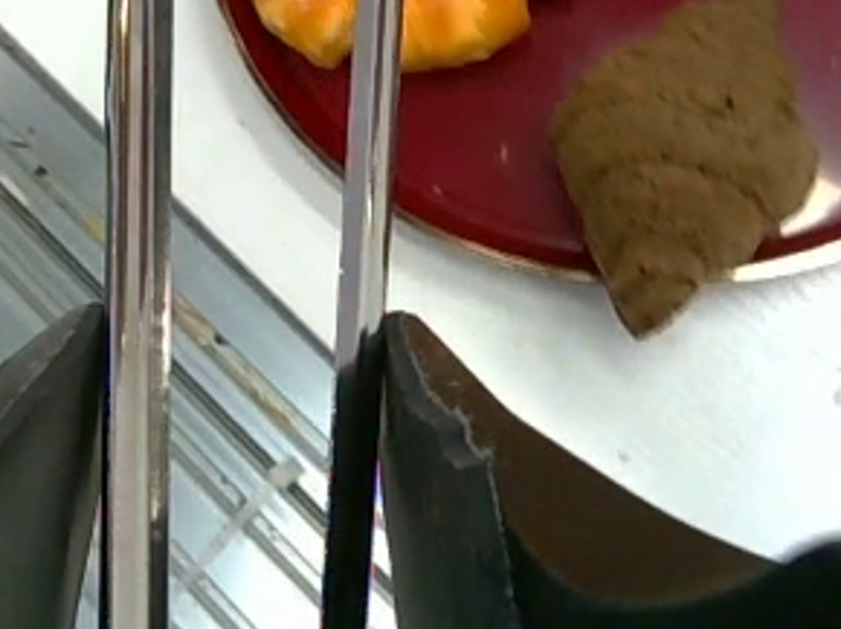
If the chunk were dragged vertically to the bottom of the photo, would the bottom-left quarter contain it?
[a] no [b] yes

[a] no

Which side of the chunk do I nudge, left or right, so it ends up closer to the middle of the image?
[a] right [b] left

[a] right

